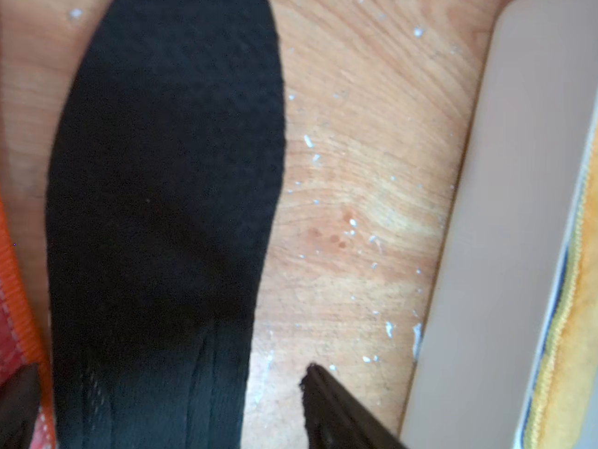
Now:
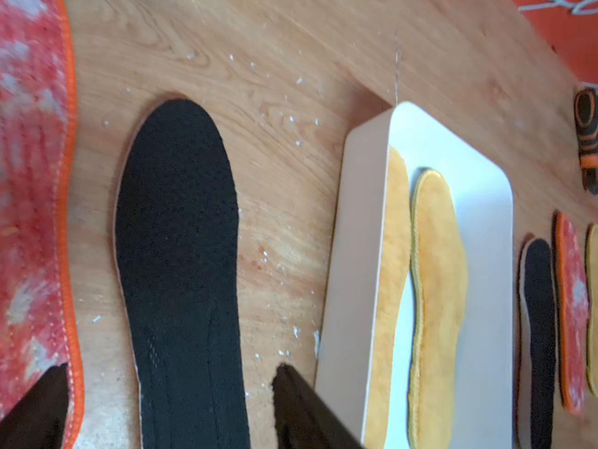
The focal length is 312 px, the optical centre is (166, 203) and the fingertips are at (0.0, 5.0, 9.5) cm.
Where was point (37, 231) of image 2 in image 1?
out of view
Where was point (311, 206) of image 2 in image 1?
[429, 140]
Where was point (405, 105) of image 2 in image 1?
out of view
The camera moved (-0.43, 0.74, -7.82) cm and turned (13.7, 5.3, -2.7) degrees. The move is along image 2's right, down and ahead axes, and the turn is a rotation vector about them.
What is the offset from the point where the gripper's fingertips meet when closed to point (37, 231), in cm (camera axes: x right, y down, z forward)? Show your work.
Same point in image 1: out of view, so can't triangulate
Depth by eye ≈ 15.3 cm
Right of the camera = (x - centre x) × depth / focal length = (37 - 166) × 15.3 / 312 = -6.3 cm
Down from the camera = (y - centre y) × depth / focal length = (231 - 203) × 15.3 / 312 = 1.4 cm
Offset = (right, down, depth) - fingertips = (-6.3, 1.4, 15.3) - (0.0, 5.0, 9.5) = (-6.3, -3.6, 5.8) cm
Would the fingertips close on that exact spot? no
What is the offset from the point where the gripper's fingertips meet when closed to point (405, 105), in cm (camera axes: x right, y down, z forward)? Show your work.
Same point in image 1: out of view, so can't triangulate
Depth by eye ≈ 23.2 cm
Right of the camera ≈ 17.8 cm
Down from the camera ≈ -6.8 cm
Offset = (right, down, depth) - fingertips = (17.8, -6.8, 23.2) - (0.0, 5.0, 9.5) = (17.8, -11.8, 13.7) cm
Would the fingertips close on that exact spot? no
